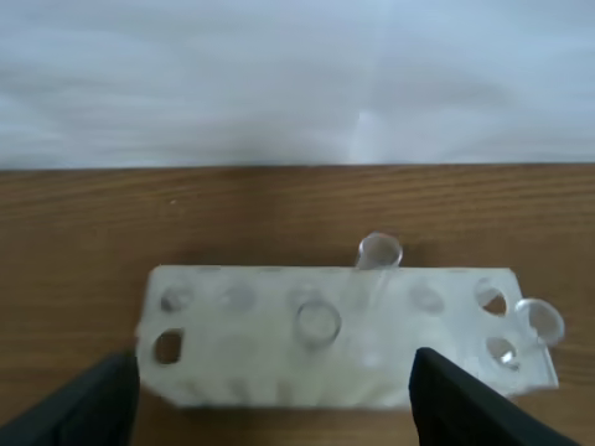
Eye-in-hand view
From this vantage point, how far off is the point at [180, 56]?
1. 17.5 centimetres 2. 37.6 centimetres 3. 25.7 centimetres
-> 3.
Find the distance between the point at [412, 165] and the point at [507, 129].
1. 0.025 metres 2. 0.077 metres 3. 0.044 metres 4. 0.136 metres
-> 2.
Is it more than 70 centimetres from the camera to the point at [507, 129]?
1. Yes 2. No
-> 2.
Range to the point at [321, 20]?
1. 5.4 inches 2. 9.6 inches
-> 2.
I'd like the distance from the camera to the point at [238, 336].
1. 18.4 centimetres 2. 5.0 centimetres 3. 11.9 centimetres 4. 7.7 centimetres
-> 1.
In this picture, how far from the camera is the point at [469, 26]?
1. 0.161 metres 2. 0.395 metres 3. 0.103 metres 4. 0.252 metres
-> 4.
